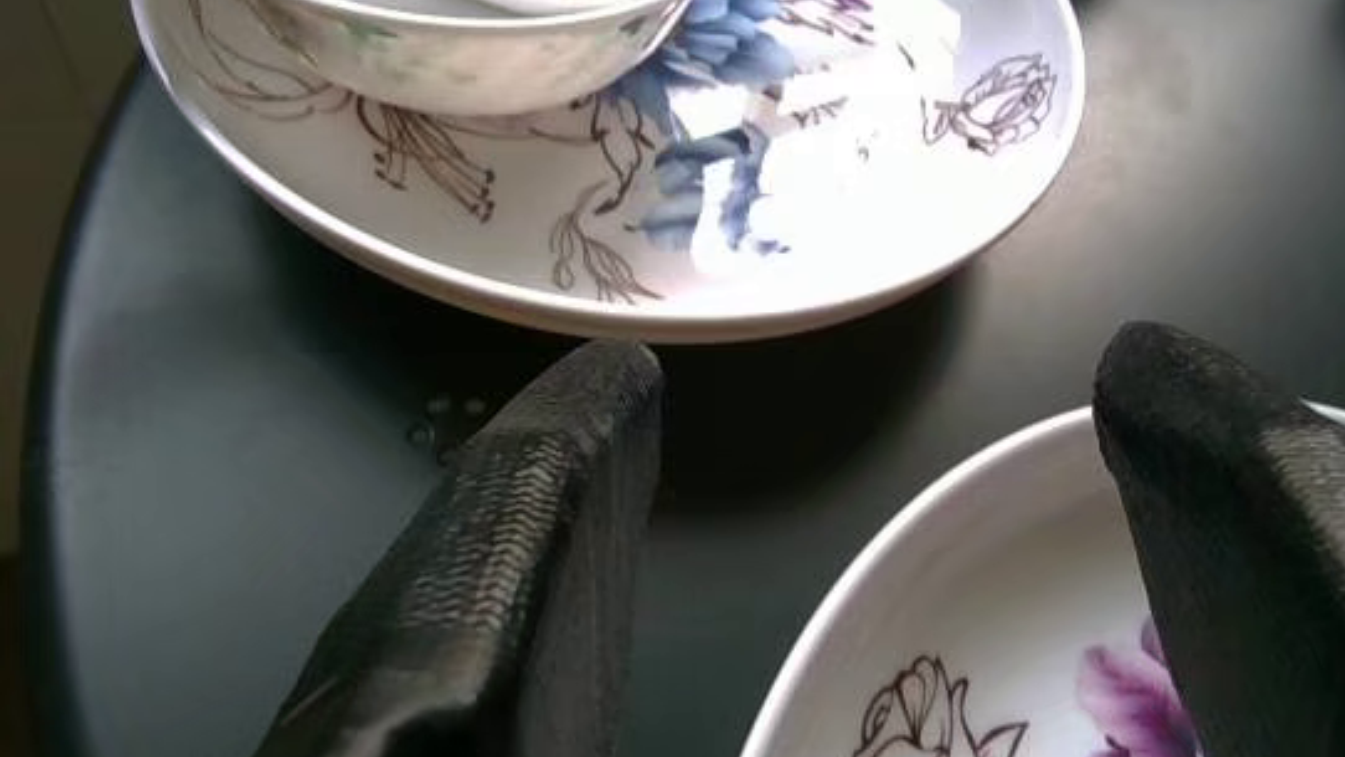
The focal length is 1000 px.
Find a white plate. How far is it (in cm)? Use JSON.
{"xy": [889, 120], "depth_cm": 25.7}
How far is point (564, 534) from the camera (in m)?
0.067
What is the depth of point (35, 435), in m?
0.173
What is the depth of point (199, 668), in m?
0.155
